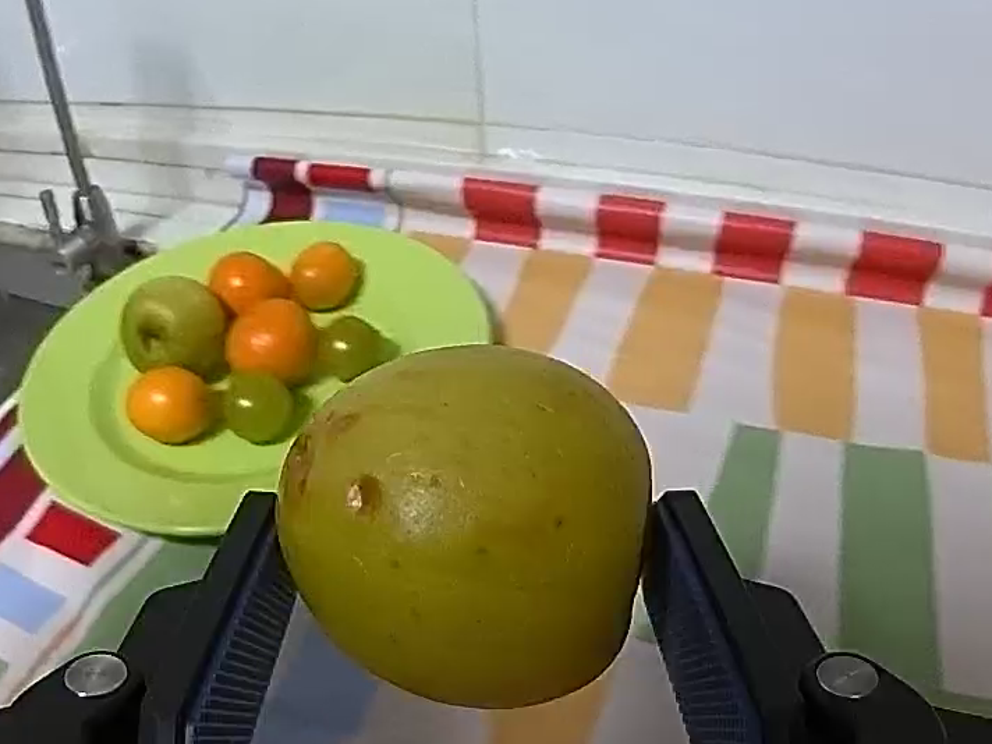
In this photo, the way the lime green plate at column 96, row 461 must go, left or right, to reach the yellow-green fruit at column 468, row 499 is right.
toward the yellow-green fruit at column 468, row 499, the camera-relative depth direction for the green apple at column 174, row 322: closer
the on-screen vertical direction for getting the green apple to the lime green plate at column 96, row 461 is down
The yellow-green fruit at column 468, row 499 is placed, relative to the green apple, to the right in this shot.
